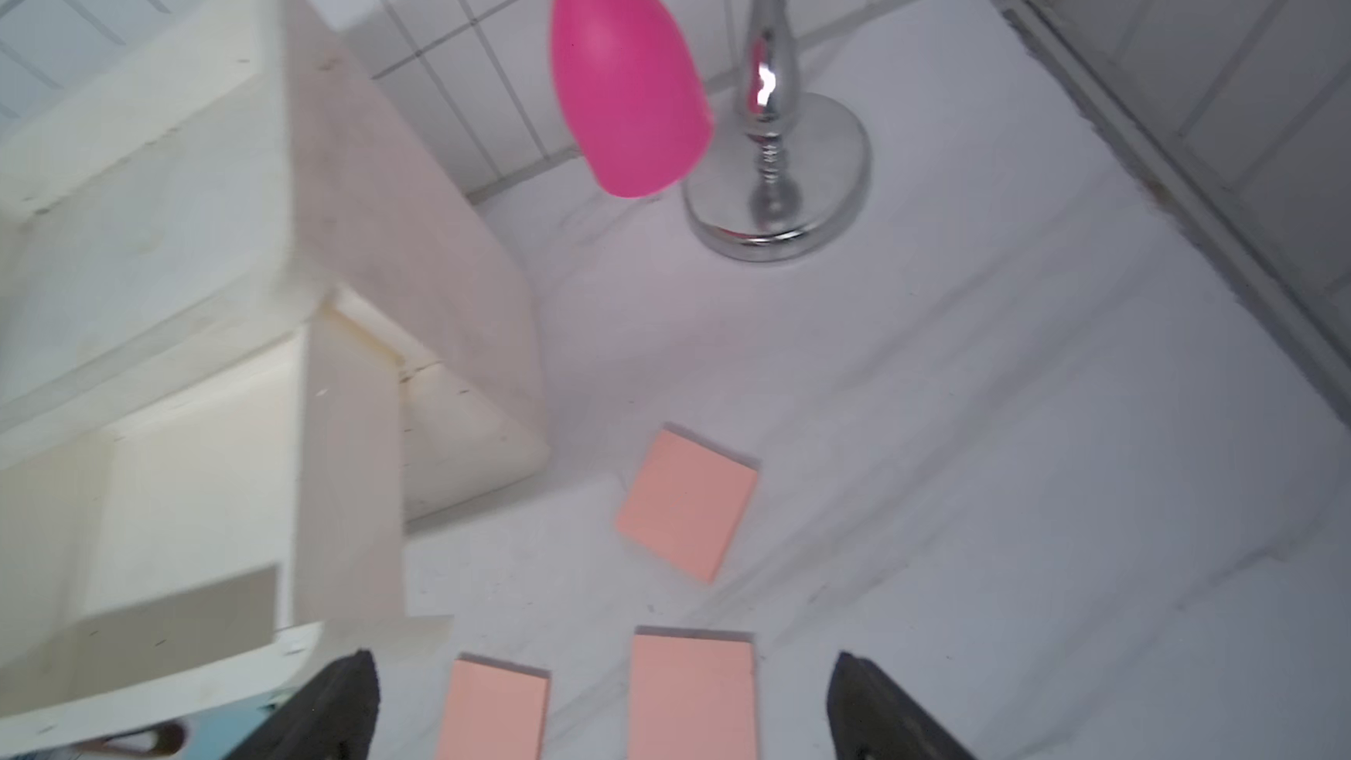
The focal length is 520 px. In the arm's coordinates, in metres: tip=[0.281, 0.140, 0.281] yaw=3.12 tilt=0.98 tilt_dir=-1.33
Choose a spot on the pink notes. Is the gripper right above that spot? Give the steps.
Pink notes: pixel (692, 717)
Going straight down, the gripper lands at: (757, 679)
Gap right in the picture ≈ -0.041 m
Gap up in the picture ≈ -0.020 m
Picture right, in the arm's axes = (cos(yaw), sin(yaw)) = (cos(3.12), sin(3.12)) = (-1.000, 0.022)
Picture up, in the arm's axes = (-sin(yaw), cos(yaw)) = (-0.022, -1.000)
Move = gap right × picture right + gap up × picture up = -0.041 × (-1.000, 0.022) + (-0.020) × (-0.022, -1.000) = (0.041, 0.019) m
Goal = tip + move = (0.281, 0.140) + (0.041, 0.019) = (0.322, 0.159) m
Length of the move = √(0.041² + 0.019²) = 0.045 m
Lined up (within 0.02 m)? 0.045 ≥ 0.02, so no
